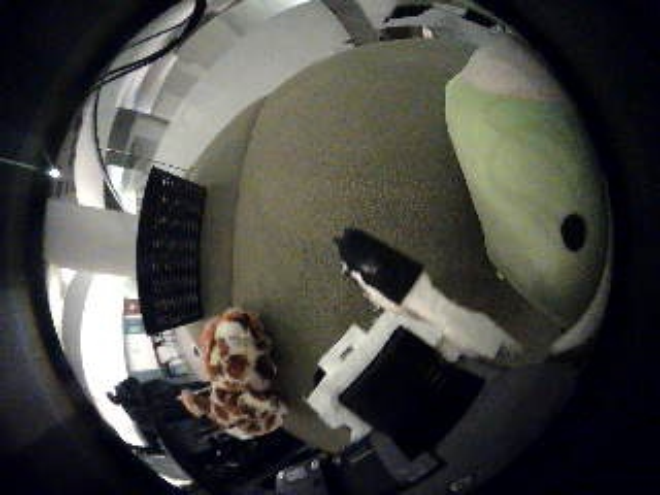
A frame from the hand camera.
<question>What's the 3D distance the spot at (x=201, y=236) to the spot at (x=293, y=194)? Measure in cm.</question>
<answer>27.7</answer>
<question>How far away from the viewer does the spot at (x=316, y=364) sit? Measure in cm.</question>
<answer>14.3</answer>
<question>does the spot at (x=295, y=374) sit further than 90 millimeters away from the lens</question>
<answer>Yes.</answer>
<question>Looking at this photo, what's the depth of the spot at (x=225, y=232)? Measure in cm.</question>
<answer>24.6</answer>
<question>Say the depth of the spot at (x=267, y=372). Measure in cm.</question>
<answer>11.7</answer>
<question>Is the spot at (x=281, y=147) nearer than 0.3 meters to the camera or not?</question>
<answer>Yes.</answer>
